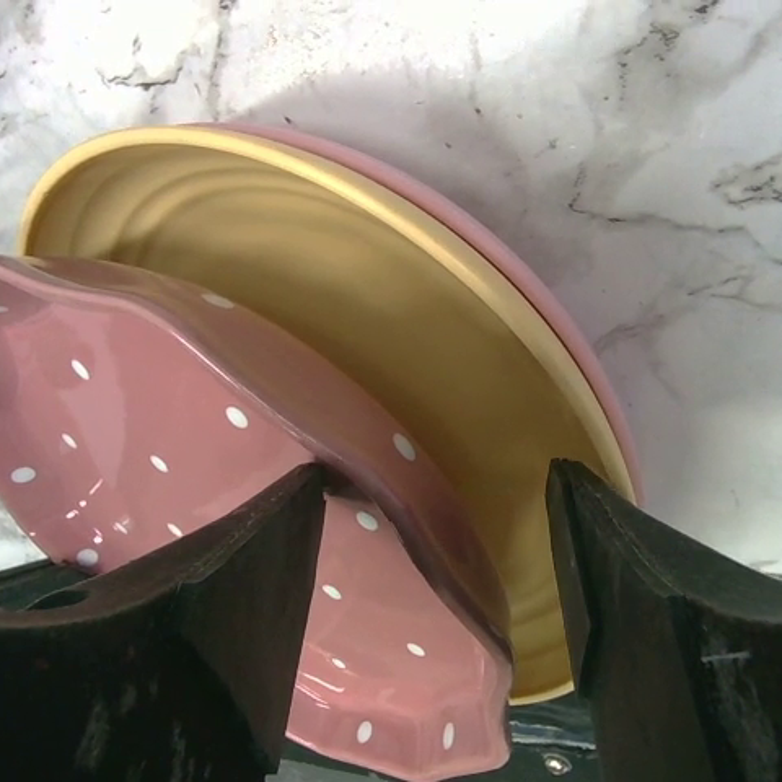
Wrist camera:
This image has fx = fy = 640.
If air were blown at the yellow plate at (x=251, y=219) from the photo's middle outward, which way would the yellow plate at (x=251, y=219) be pushed, right or left? -> left
If the image were flipped top to bottom before planning, on which side, right or left, would the yellow plate at (x=251, y=219) appear? -> left
